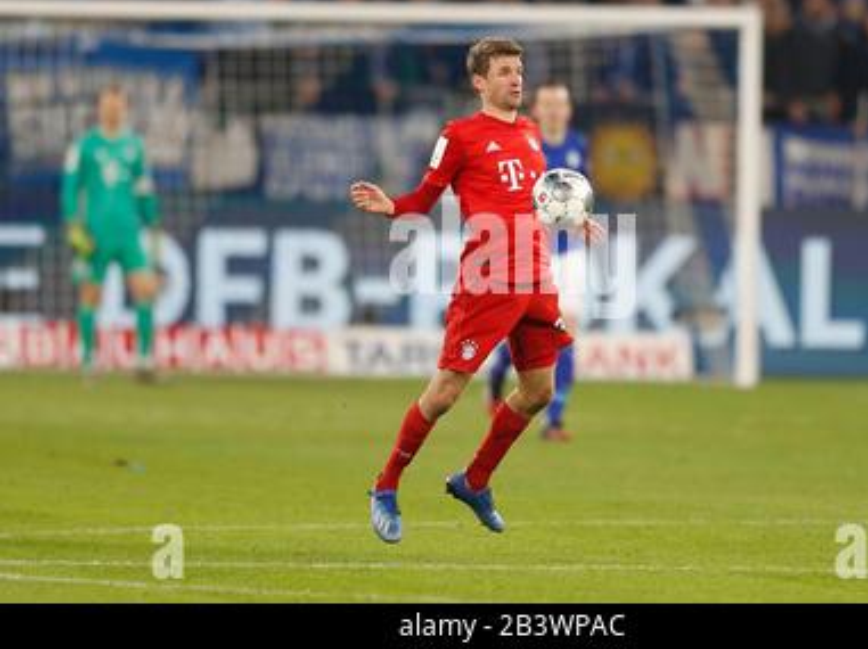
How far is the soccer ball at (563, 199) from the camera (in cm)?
1263.3
